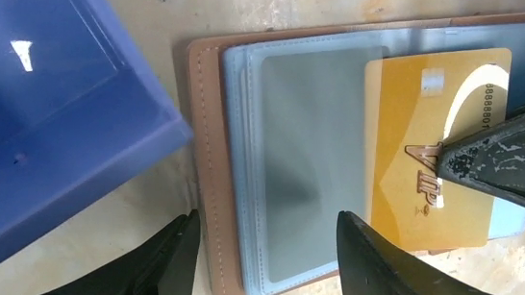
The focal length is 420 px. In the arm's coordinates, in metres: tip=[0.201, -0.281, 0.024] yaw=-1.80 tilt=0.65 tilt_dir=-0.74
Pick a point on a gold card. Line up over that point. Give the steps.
Gold card: at (436, 93)
Where the gripper would land: (259, 215)
Offset right in the image ~ 0.068 m
Offset up in the image ~ 0.044 m
Image right, in the arm's axes = (cos(yaw), sin(yaw)) = (cos(-1.80), sin(-1.80)) = (-0.227, -0.974)
Image up, in the arm's axes = (-sin(yaw), cos(yaw)) = (0.974, -0.227)
Move = offset right * image right + offset up * image up = 0.068 * (-0.227, -0.974) + 0.044 * (0.974, -0.227) = (0.027, -0.076) m
Goal = tip + move = (0.201, -0.281) + (0.027, -0.076) = (0.228, -0.357) m
Length of the move = sqrt(0.027**2 + (-0.076)**2) = 0.081 m
Lined up to begin with (within 0.02 m)? 0.081 >= 0.02, so no
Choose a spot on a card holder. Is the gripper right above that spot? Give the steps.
Card holder: at (293, 79)
Where the gripper would land: (259, 215)
Offset right in the image ~ 0.011 m
Offset up in the image ~ 0.050 m
Image right, in the arm's axes = (cos(yaw), sin(yaw)) = (cos(-1.80), sin(-1.80)) = (-0.227, -0.974)
Image up, in the arm's axes = (-sin(yaw), cos(yaw)) = (0.974, -0.227)
Move = offset right * image right + offset up * image up = 0.011 * (-0.227, -0.974) + 0.050 * (0.974, -0.227) = (0.046, -0.022) m
Goal = tip + move = (0.201, -0.281) + (0.046, -0.022) = (0.247, -0.303) m
Length of the move = sqrt(0.046**2 + (-0.022)**2) = 0.051 m
Lined up (within 0.02 m)? 0.051 >= 0.02, so no
